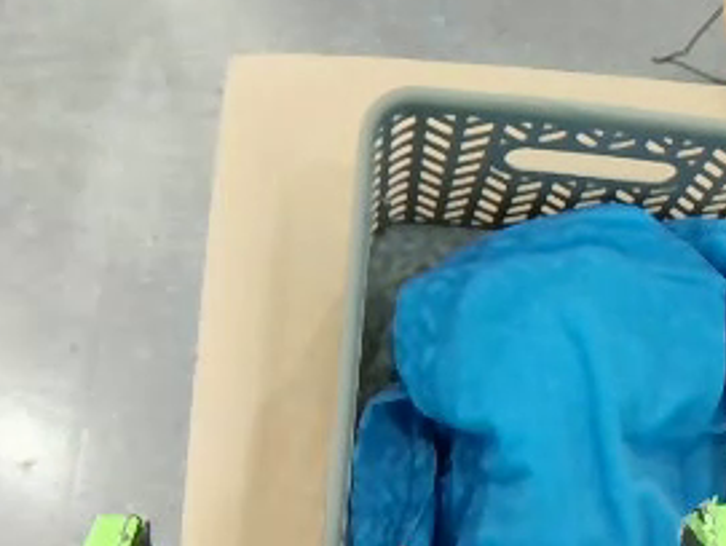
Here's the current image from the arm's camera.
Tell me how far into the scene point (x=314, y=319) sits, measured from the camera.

50.8 cm.

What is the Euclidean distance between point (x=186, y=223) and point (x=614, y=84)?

94.9 cm.

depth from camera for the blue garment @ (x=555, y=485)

39.8 cm.

